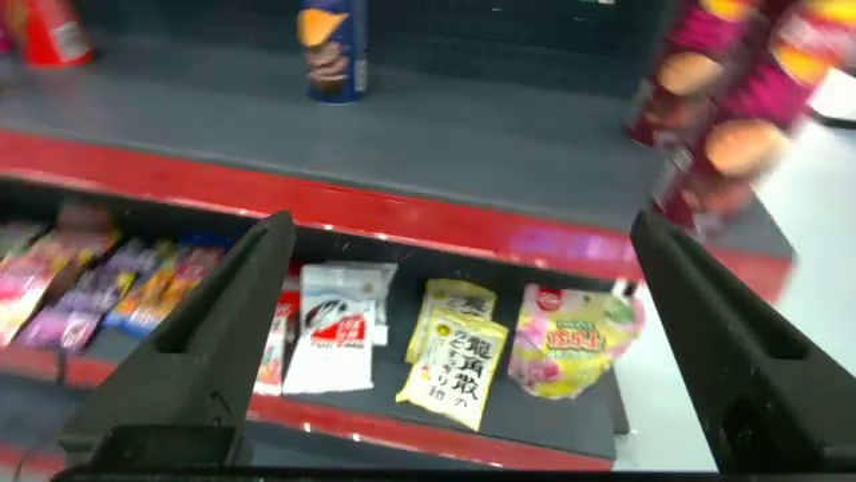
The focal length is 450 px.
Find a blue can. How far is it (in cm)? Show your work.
Pixel: (332, 47)
Endpoints: (306, 51), (366, 50)
Span in pixels = √((366 - 306)² + (51 - 50)²) = 60 px
Real span ≈ 6.5 cm
Depth = focal length × real span / span in pixels = 450 × 6.5 / 60 = 48.8 cm
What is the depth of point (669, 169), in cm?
36.2
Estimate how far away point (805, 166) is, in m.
2.43
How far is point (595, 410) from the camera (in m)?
0.72
